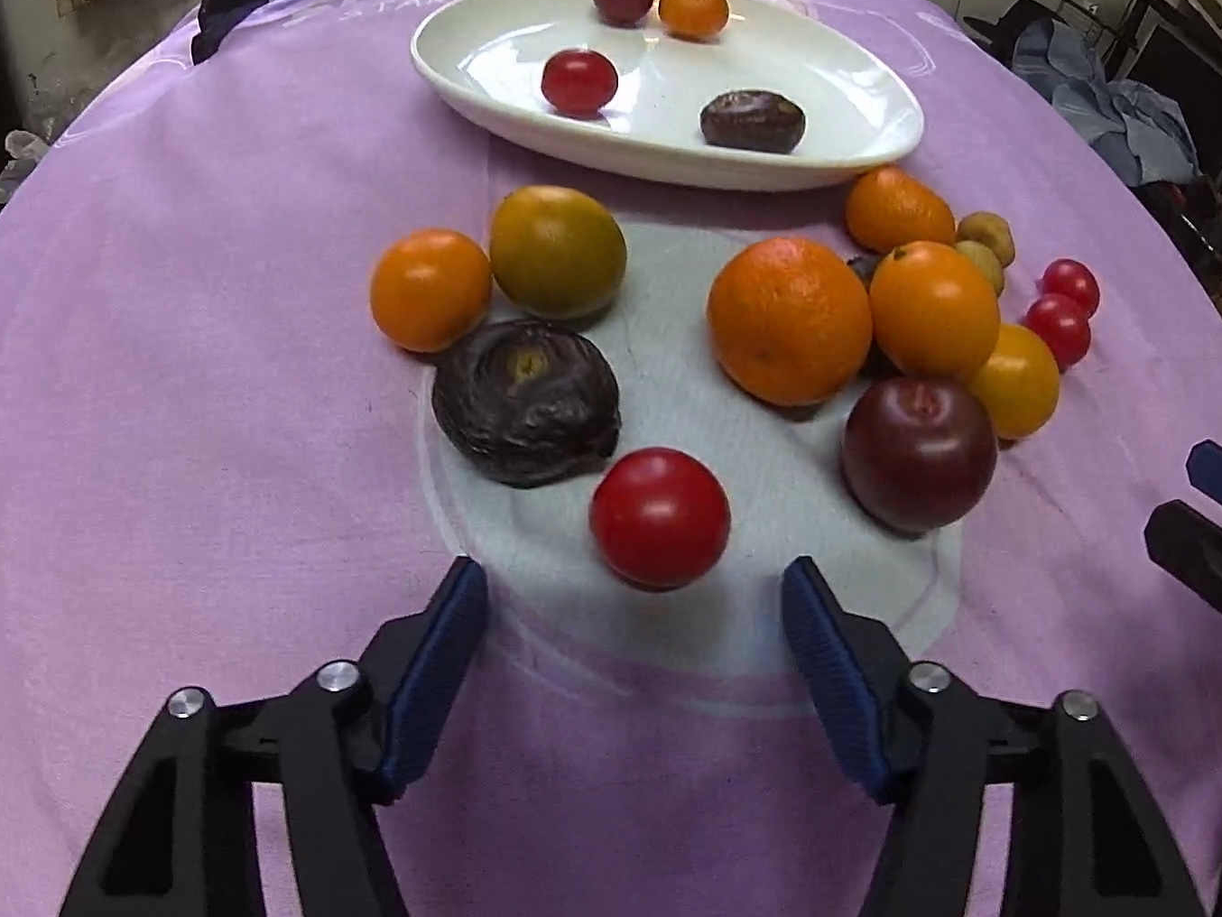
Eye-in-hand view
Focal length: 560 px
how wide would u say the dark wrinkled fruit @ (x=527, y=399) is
4.3 centimetres
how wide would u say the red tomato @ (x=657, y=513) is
2.9 centimetres
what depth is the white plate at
23.9 centimetres
